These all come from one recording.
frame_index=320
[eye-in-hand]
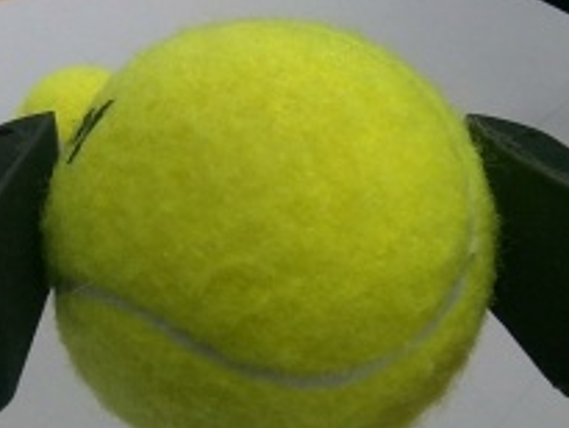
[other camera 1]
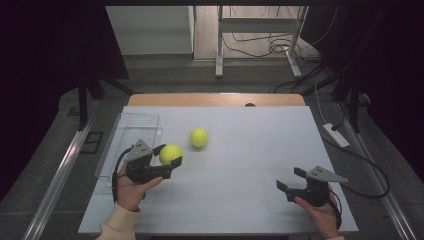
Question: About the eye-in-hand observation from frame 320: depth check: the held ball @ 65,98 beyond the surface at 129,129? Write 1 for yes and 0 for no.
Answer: 1

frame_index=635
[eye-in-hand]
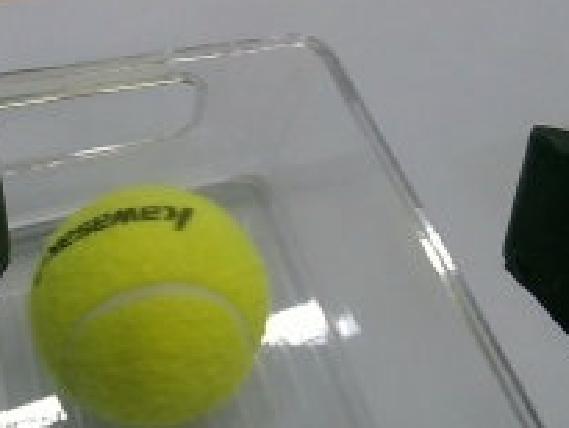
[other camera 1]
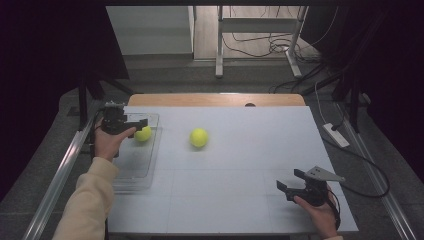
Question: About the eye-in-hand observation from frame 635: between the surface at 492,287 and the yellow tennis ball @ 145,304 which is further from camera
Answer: The surface at 492,287

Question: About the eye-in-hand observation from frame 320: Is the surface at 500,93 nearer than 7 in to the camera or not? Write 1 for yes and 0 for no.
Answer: 0

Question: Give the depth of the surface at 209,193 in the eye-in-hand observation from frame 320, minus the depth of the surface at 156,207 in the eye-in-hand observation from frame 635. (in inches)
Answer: -3.0 in

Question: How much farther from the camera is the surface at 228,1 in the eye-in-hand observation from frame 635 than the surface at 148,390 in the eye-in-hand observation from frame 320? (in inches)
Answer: 8.2 in

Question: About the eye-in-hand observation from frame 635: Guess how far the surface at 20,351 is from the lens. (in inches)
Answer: 7.3 in

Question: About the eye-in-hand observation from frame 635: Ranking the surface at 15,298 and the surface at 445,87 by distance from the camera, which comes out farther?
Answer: The surface at 445,87

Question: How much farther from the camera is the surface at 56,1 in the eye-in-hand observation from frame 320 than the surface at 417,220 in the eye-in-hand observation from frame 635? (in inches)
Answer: 9.9 in

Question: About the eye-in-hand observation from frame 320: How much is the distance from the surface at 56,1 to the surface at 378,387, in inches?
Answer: 16.1 in

